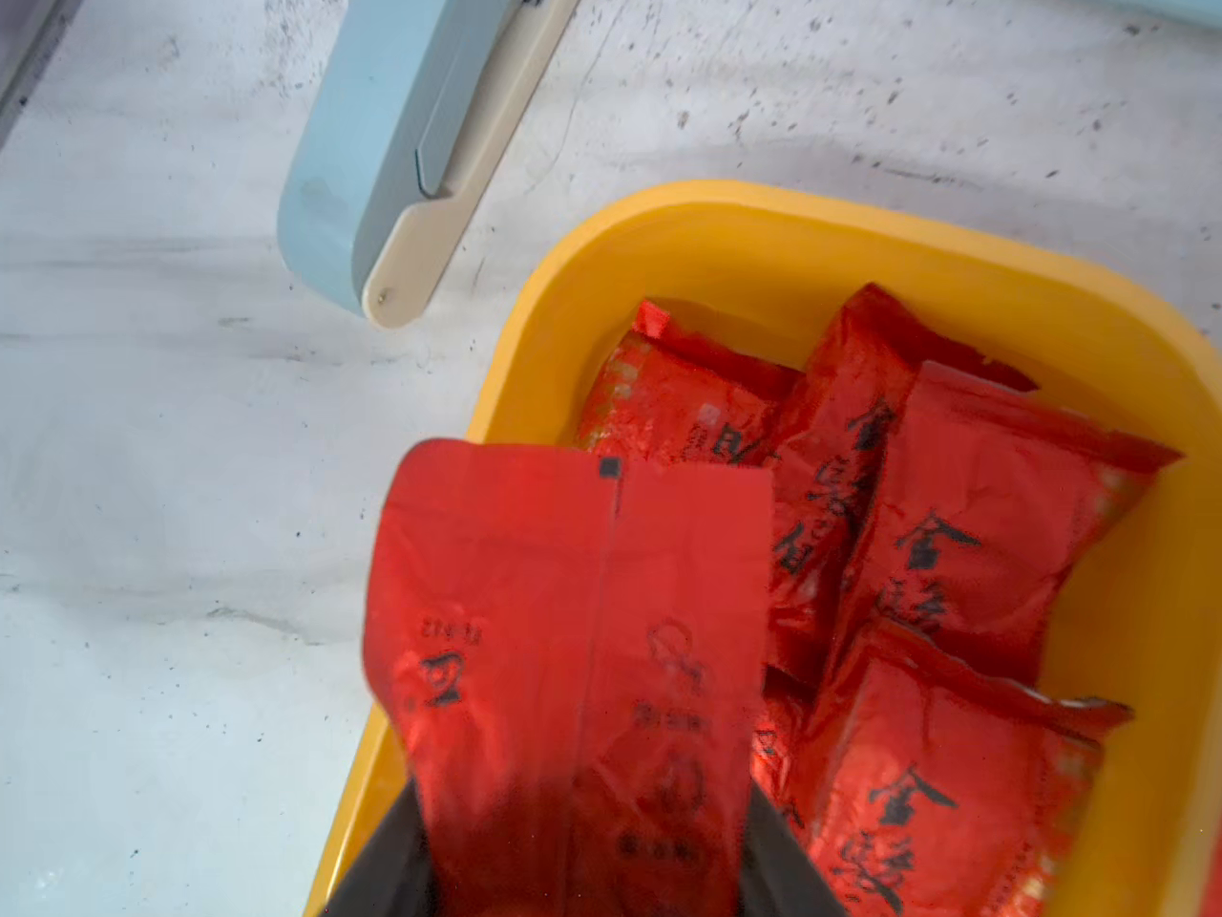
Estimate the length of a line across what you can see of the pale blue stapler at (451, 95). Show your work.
True size: about 6.5 cm
Edges: (335, 44), (516, 123)
Size in the image = sqrt((516 - 335)^2 + (123 - 44)^2) = 197 px
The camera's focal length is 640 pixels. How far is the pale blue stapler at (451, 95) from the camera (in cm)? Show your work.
Depth = focal length * true size / size in the image = 640 * 6.5 / 197 = 21.1 cm
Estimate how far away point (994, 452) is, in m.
0.15
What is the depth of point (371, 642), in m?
0.08
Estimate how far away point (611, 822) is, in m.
0.07
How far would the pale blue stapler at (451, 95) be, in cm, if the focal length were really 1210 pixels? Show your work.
Depth = focal length * true size / size in the image = 1210 * 6.5 / 197 = 39.9 cm
